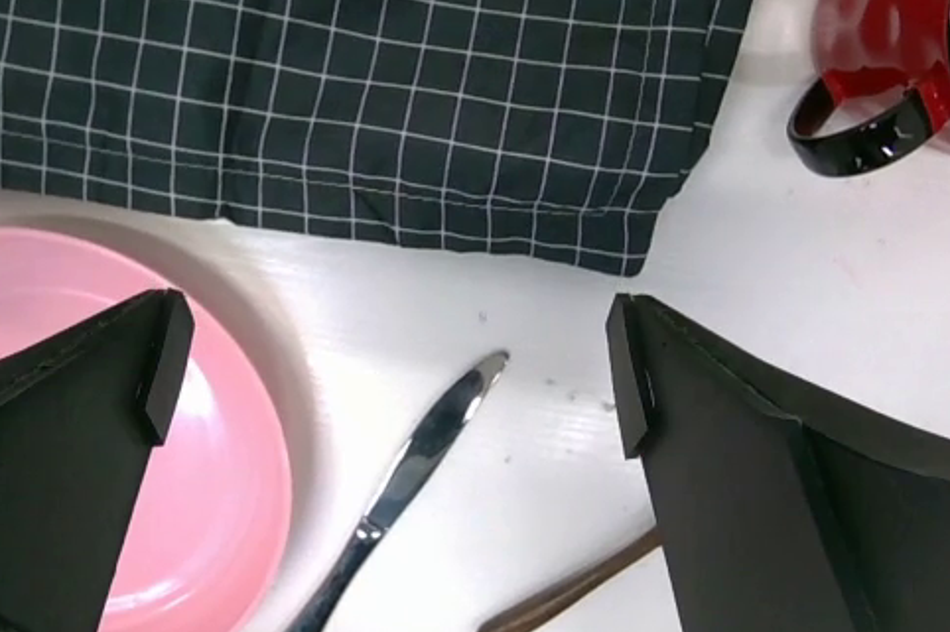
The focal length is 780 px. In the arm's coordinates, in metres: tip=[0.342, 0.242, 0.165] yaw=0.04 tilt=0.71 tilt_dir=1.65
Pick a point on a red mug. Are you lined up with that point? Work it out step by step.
Red mug: at (931, 20)
Where the gripper would land, going straight down: (424, 208)
Offset right in the image ~ 0.140 m
Offset up in the image ~ 0.060 m
Image right, in the arm's axes = (cos(yaw), sin(yaw)) = (cos(0.04), sin(0.04)) = (0.999, 0.040)
Image up, in the arm's axes = (-sin(yaw), cos(yaw)) = (-0.040, 0.999)
Move = offset right * image right + offset up * image up = 0.140 * (0.999, 0.040) + 0.060 * (-0.040, 0.999) = (0.137, 0.066) m
Goal = tip + move = (0.342, 0.242) + (0.137, 0.066) = (0.479, 0.308) m
Distance to move = sqrt(0.137**2 + 0.066**2) = 0.152 m
Lined up (within 0.02 m)? 0.152 >= 0.02, so no
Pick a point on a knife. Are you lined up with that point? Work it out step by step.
Knife: at (391, 501)
Where the gripper would land, going straight down: (424, 208)
Offset right in the image ~ -0.015 m
Offset up in the image ~ -0.126 m
Image right, in the arm's axes = (cos(yaw), sin(yaw)) = (cos(0.04), sin(0.04)) = (0.999, 0.040)
Image up, in the arm's axes = (-sin(yaw), cos(yaw)) = (-0.040, 0.999)
Move = offset right * image right + offset up * image up = -0.015 * (0.999, 0.040) + (-0.126) * (-0.040, 0.999) = (-0.010, -0.126) m
Goal = tip + move = (0.342, 0.242) + (-0.010, -0.126) = (0.332, 0.116) m
Distance to move = sqrt((-0.010)**2 + (-0.126)**2) = 0.126 m
Lined up (within 0.02 m)? 0.126 >= 0.02, so no
